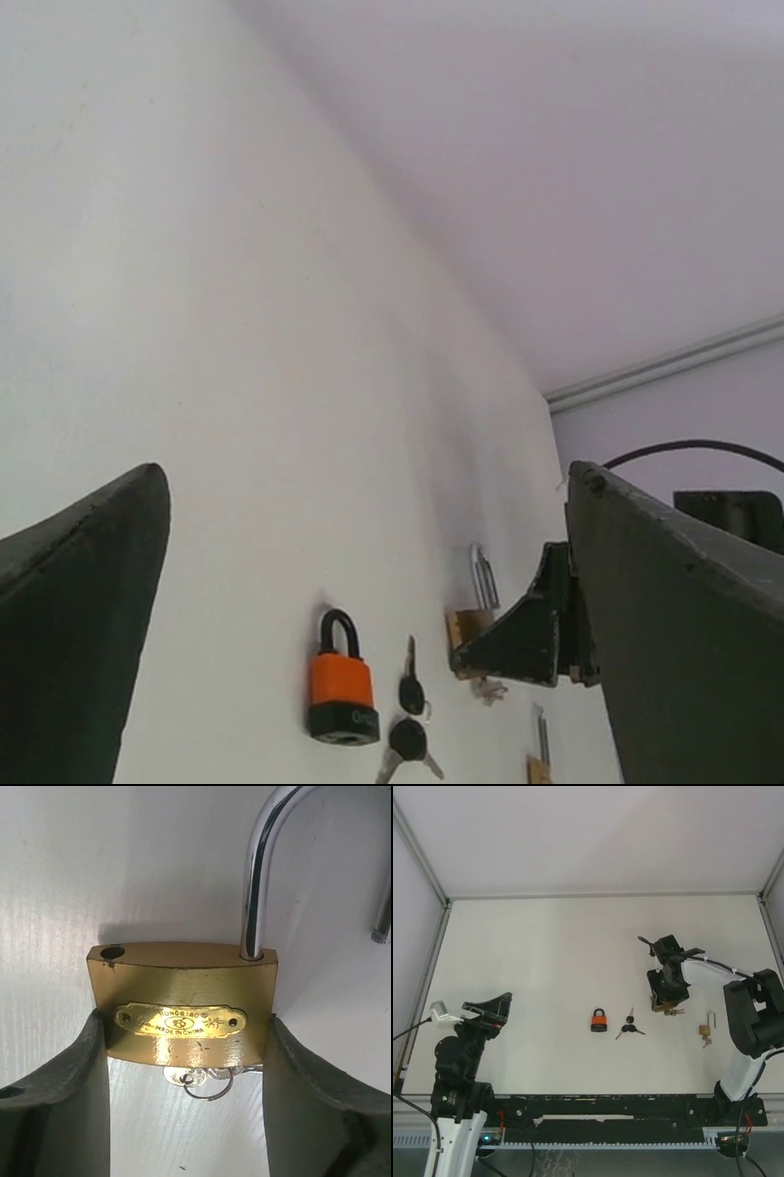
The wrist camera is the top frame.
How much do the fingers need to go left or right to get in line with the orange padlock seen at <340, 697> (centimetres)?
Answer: 1.6 centimetres left, more or less.
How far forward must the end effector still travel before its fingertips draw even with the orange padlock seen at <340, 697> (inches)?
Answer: Something like 1.2 inches.
